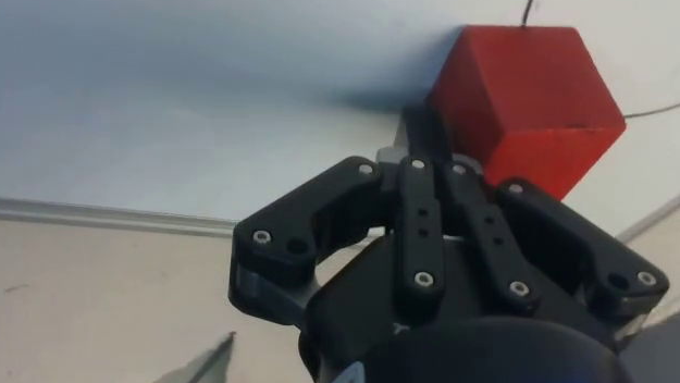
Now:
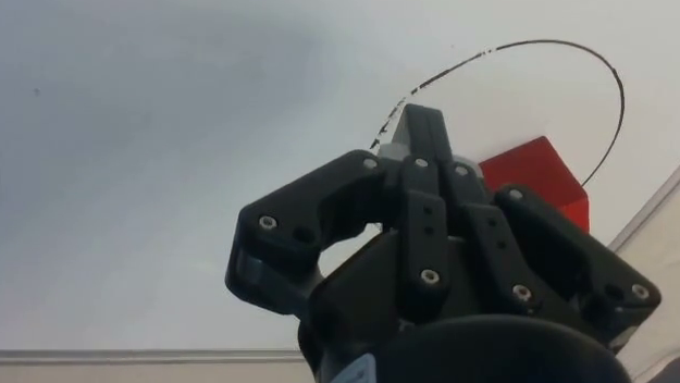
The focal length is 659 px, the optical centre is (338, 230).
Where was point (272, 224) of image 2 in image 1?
moved
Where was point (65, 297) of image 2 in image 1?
[49, 123]
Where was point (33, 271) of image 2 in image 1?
[3, 74]
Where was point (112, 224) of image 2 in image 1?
[139, 9]
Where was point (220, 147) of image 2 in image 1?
out of view
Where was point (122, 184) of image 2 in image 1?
out of view
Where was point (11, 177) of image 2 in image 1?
out of view
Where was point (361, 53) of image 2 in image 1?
out of view
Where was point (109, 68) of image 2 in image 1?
out of view
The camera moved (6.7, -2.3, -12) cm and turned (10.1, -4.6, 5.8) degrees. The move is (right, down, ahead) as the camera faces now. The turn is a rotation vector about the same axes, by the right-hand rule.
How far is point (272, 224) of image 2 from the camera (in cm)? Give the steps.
Match in image 1: it moved, so can't triangulate
Estimated depth ~ 15.8 cm
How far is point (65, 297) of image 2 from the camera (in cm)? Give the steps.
Match in image 1: (49, 123)
Lens distortion: small
With the camera's turn undone = (49, 123) rotated by (-10.1, 4.6, -5.8) degrees = (109, 267)
Shift in x = 109 - 65 = 44 px
Pixels from centre = 109 - 338 = -229 px
Depth = (focal length * move right - pixels from centre * move ahead) / shift = (659 * 6.7 - (-229) * (-12)) / 44 = (4415.3 - 2748) / 44 = 1667.3 / 44 = 37.9 cm
